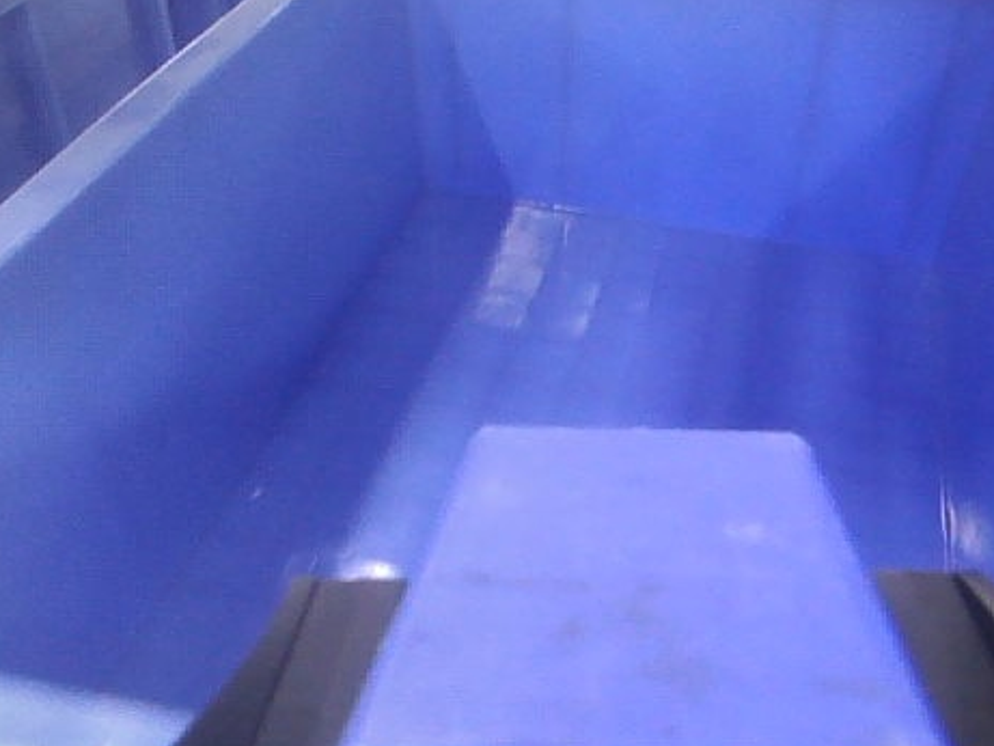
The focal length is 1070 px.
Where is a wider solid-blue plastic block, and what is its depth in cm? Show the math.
Location: (643, 693)
Edges: (376, 669), (908, 669)
Apparent size = 908 − 376 = 532 px
Real size ≈ 3.7 cm
Distance = focal length × real size ÷ apparent size = 1070 × 3.7 ÷ 532 = 7.4 cm
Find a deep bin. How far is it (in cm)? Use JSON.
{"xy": [503, 167], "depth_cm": 63.6}
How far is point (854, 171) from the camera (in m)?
0.600
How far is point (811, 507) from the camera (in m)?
0.096
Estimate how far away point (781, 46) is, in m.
0.565
